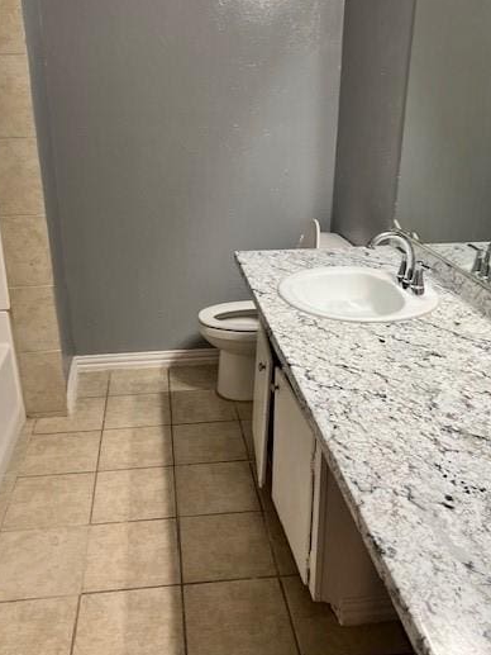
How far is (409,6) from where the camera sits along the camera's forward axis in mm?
2000

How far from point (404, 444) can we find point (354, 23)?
214cm

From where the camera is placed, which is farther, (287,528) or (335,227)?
(335,227)

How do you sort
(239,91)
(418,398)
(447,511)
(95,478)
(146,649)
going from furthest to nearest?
(239,91), (95,478), (146,649), (418,398), (447,511)

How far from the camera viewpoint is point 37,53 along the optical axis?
237 cm

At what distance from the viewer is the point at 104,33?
250 cm

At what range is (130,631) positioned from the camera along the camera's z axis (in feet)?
5.38

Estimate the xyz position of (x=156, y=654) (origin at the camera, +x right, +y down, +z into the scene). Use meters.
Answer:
(-0.24, 0.86, 1.58)

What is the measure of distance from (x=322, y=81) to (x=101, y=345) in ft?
5.65

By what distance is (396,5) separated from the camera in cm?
209

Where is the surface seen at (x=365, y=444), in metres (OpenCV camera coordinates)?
(0.21, 0.20, 1.04)

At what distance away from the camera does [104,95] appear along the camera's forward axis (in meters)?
2.59

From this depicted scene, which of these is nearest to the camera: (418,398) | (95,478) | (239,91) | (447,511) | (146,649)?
(447,511)

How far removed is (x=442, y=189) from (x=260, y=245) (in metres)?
1.29

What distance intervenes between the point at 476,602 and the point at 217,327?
1969mm

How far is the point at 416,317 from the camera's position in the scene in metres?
1.58

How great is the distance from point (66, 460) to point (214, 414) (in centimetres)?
69

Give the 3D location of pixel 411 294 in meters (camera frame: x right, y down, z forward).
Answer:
(0.49, -0.10, 1.72)

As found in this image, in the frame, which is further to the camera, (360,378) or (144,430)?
(144,430)

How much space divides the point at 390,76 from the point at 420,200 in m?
0.56

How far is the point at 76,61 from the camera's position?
252 cm

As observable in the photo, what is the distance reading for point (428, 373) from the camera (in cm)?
130

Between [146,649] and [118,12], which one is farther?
[118,12]
